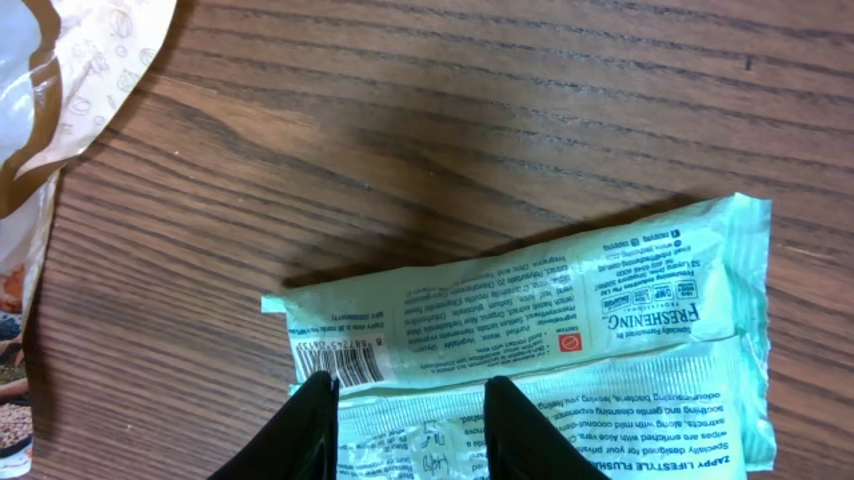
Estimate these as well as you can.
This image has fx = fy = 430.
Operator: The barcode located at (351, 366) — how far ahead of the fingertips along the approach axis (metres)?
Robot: ~0.021 metres
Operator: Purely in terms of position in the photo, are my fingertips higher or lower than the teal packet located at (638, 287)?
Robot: lower
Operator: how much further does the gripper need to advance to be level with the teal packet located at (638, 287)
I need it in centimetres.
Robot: ~2.0 centimetres
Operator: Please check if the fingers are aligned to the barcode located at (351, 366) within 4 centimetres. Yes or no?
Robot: yes
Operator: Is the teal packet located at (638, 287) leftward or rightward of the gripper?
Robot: right
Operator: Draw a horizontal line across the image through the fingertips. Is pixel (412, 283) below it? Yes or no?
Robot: no
